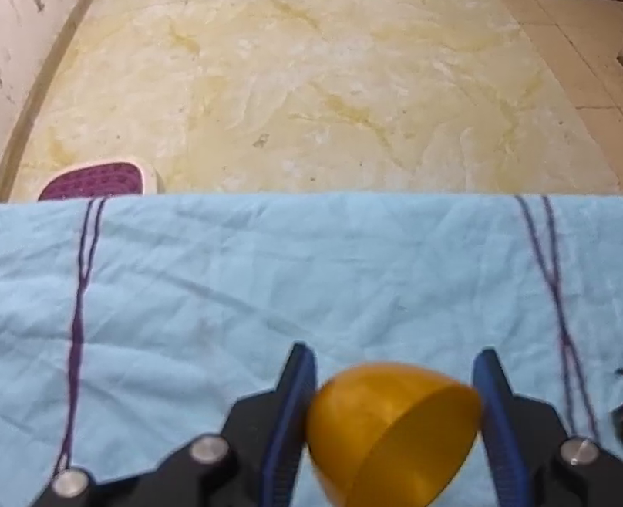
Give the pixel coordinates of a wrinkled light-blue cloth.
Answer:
[201, 304]

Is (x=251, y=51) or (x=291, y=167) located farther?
(x=251, y=51)

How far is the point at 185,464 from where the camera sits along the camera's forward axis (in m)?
0.077

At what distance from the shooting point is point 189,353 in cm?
17.7

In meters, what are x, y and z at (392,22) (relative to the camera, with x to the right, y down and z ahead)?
(0.267, -0.835, 1.561)

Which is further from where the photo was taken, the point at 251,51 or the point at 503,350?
the point at 251,51

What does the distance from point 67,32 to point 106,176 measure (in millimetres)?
1006

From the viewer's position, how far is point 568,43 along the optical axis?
151.1cm

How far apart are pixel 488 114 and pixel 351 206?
4.147 ft

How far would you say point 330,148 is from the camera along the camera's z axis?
1251 mm

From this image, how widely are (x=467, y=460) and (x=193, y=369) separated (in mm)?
106

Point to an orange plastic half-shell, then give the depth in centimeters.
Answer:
(390, 447), 8.7 centimeters

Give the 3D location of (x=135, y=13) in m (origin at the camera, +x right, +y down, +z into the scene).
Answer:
(-0.772, -0.977, 1.709)

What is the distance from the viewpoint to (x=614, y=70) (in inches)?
56.21

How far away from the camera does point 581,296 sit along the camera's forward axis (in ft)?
0.587

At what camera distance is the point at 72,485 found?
71mm

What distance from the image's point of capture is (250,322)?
0.599 feet

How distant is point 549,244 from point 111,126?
4.686 ft

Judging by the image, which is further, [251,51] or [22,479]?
[251,51]
